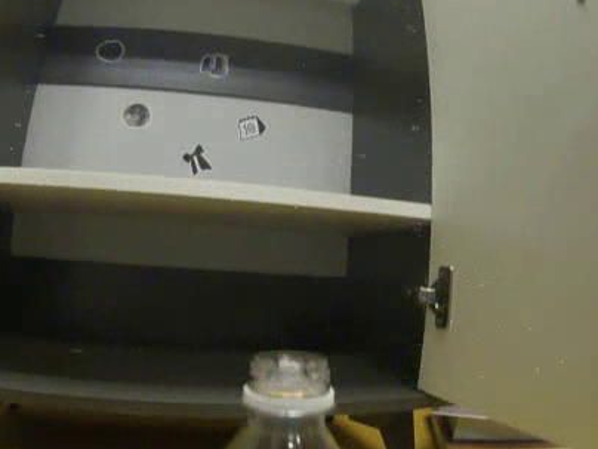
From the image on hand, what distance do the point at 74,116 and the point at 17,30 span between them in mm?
182

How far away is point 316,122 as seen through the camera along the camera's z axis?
28.17 inches

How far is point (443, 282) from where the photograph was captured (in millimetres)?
420

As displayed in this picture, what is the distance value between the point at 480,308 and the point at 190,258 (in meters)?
0.392

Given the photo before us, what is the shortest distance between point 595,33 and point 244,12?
22.24 inches

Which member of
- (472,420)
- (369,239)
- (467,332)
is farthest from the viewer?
(369,239)

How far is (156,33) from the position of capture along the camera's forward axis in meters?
0.648

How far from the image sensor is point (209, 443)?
0.548m

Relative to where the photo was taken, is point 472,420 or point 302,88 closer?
point 472,420

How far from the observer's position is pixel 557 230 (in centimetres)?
29.8

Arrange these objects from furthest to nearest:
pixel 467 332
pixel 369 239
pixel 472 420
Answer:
pixel 369 239, pixel 472 420, pixel 467 332

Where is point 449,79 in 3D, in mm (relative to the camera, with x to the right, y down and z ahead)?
(151, -166, 444)

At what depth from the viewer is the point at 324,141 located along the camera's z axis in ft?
2.363

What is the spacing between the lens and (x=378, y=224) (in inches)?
20.46

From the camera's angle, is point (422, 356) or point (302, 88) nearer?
point (422, 356)

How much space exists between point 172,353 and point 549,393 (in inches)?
17.42

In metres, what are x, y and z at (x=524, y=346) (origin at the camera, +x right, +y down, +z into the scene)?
(0.168, 0.098, 0.315)

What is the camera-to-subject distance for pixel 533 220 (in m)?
0.324

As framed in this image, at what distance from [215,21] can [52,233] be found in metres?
0.430

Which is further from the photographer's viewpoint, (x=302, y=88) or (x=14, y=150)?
(x=302, y=88)

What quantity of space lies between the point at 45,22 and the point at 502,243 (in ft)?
2.149

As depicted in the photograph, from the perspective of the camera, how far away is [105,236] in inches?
23.44

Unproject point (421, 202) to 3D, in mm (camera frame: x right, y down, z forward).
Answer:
(130, -28, 501)
